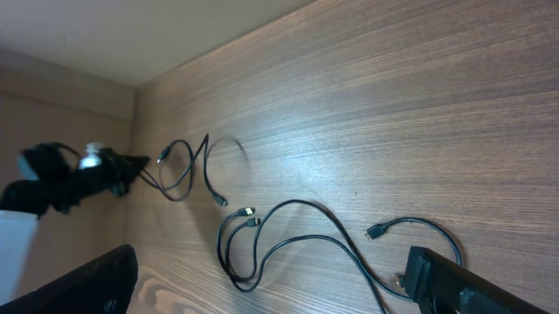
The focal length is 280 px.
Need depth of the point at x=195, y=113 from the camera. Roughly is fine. 71 centimeters.
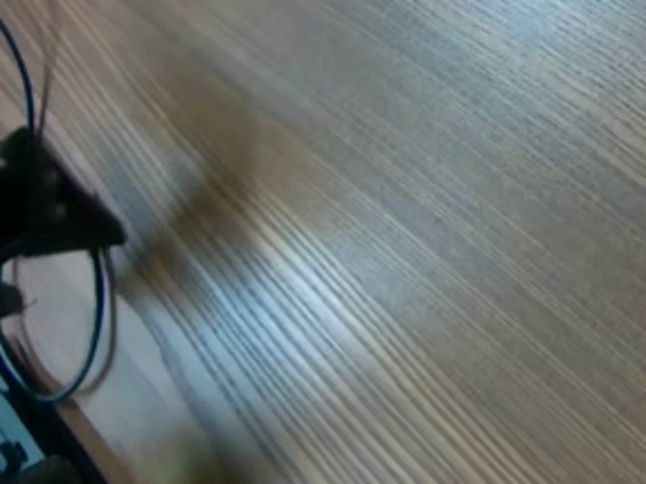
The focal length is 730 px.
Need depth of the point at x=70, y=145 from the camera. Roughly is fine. 50 centimeters.
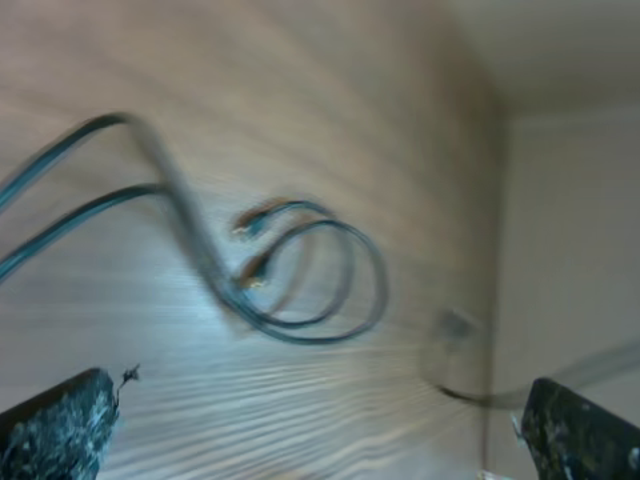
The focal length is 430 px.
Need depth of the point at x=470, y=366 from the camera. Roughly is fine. 79 centimeters.
